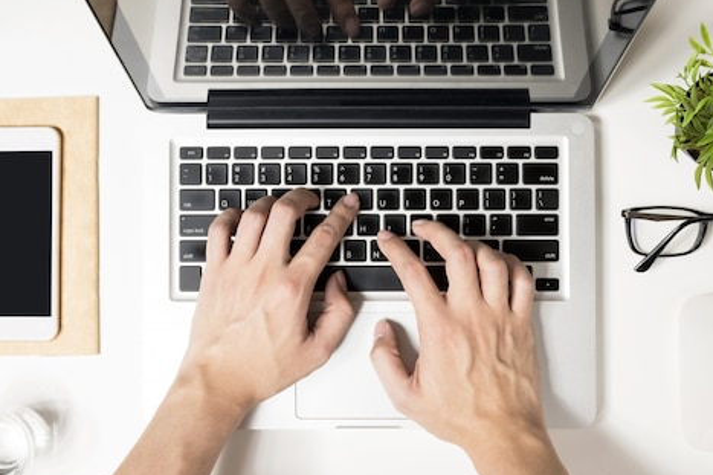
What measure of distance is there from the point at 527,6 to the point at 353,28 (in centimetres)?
16

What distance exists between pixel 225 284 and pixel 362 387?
0.18 m

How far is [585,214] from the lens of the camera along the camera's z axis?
75 cm

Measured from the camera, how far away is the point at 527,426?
0.69 m

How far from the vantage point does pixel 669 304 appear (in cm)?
76

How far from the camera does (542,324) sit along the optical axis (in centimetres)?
74

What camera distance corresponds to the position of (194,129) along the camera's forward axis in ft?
2.48

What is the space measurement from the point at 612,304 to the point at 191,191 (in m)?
0.48

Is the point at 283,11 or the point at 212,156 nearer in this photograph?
the point at 283,11

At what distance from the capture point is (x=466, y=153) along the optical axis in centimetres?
75

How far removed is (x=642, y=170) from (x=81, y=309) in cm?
65

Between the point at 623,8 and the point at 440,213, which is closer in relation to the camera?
the point at 623,8

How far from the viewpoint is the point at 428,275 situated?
0.71 metres

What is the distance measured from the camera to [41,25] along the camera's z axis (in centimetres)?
80

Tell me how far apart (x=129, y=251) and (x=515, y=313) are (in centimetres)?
43

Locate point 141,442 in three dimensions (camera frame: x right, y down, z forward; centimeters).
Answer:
(-22, 21, 71)

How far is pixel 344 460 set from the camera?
2.52 feet

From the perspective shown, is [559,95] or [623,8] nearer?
[623,8]

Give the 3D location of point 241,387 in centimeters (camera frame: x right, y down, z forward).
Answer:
(-12, 16, 73)

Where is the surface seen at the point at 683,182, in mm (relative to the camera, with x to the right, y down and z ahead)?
(365, -61, 766)

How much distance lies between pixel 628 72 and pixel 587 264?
222mm
